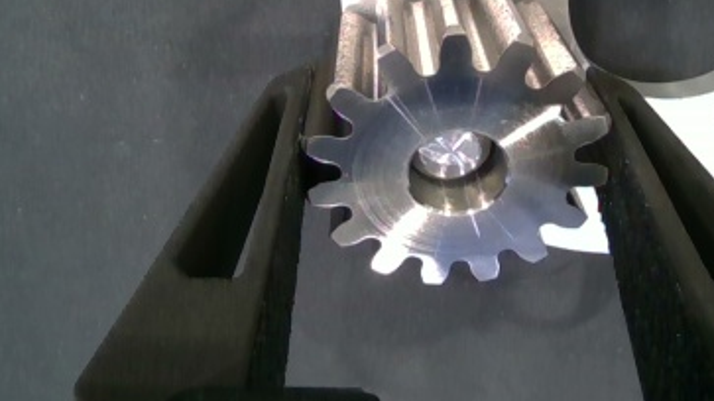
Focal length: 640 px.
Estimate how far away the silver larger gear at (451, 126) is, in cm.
10.6
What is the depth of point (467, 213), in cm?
10.8
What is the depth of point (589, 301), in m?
0.185
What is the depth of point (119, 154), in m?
0.153
